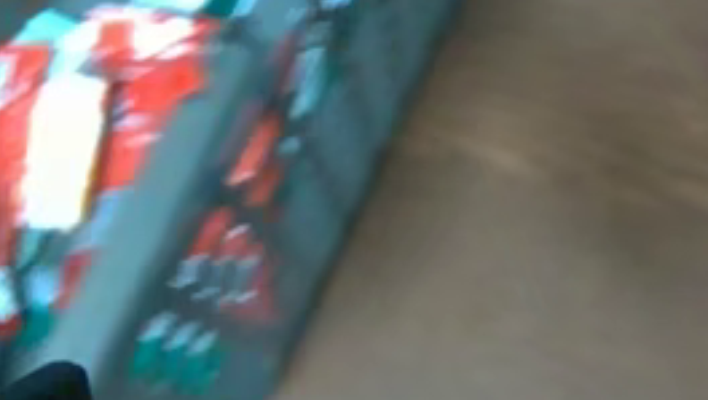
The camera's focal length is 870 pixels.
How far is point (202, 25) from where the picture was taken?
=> approx. 50.1 cm
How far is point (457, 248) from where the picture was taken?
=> approx. 49.2 cm
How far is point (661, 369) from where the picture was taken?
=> approx. 44.9 cm
